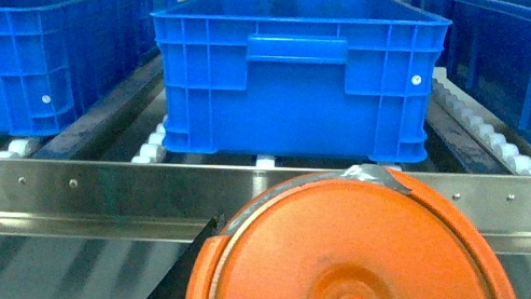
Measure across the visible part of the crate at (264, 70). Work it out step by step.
Real span ≈ 29.5 cm
Edges: (164, 66), (430, 78)
Span in pixels = √((430 - 164)² + (78 - 66)²) = 266 px
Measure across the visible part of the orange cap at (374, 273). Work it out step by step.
Real span ≈ 4.9 cm
Edges: (193, 273), (504, 273)
Span in pixels = 504 - 193 = 311 px
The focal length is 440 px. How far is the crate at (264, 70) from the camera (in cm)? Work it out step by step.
Depth = focal length × real span / span in pixels = 440 × 29.5 / 266 = 48.8 cm
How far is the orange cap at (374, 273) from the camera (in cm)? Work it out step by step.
Depth = focal length × real span / span in pixels = 440 × 4.9 / 311 = 6.9 cm
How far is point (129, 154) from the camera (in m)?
0.605
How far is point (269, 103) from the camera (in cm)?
49.2
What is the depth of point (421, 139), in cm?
50.2
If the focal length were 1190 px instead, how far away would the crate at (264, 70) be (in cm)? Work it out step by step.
Depth = focal length × real span / span in pixels = 1190 × 29.5 / 266 = 132.0 cm
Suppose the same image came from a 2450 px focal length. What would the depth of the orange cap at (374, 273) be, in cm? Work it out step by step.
Depth = focal length × real span / span in pixels = 2450 × 4.9 / 311 = 38.6 cm
